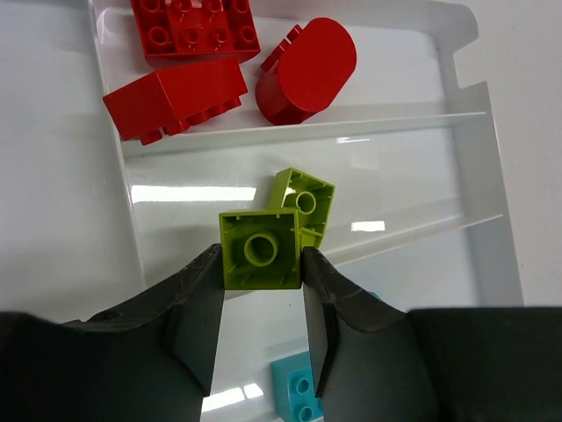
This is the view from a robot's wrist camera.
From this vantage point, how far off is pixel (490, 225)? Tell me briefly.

Depth: 27.4 cm.

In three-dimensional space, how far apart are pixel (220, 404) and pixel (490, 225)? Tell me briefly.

24.0 cm

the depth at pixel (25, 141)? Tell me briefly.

Pixel (25, 141) sits about 15.9 cm away.

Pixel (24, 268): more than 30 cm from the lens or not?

No

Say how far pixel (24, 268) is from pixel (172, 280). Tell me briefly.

I get 10.3 cm.

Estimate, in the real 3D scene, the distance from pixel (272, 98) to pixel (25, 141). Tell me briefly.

Roughly 12.4 cm.

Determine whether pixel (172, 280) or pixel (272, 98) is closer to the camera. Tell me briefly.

That would be pixel (172, 280).

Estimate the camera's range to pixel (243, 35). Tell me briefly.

Around 18.7 cm.

